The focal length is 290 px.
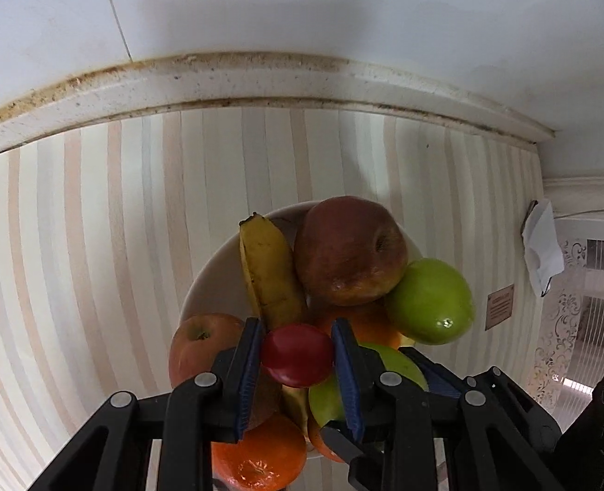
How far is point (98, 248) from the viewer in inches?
6.42

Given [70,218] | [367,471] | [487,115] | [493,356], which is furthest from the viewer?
[493,356]

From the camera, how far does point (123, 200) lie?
0.168 m

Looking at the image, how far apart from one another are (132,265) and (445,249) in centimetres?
27.8

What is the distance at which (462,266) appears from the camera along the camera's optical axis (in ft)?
0.896

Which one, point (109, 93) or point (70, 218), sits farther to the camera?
point (70, 218)

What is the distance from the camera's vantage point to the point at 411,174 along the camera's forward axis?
0.243 metres

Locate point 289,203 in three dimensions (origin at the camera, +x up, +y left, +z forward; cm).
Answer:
(3.1, 0.9, 20.8)

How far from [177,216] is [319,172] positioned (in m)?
0.110

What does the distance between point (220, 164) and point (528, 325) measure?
502mm

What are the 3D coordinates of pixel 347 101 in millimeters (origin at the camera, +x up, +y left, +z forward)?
(121, -39, 217)

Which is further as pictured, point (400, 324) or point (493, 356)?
point (493, 356)

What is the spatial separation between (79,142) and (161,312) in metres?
0.142

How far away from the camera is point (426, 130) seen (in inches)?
9.76

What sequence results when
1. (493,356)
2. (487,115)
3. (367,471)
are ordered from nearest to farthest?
(367,471)
(487,115)
(493,356)

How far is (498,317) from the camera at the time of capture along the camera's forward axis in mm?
309

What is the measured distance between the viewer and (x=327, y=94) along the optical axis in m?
0.202

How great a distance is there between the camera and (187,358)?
4.71 inches

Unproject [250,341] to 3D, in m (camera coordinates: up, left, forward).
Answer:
(-0.034, 0.018, 0.096)

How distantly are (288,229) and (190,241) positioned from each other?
0.069 meters

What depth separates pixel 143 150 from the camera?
0.559 feet

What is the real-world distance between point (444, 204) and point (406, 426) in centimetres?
25.0

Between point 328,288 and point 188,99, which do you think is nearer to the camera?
point 328,288
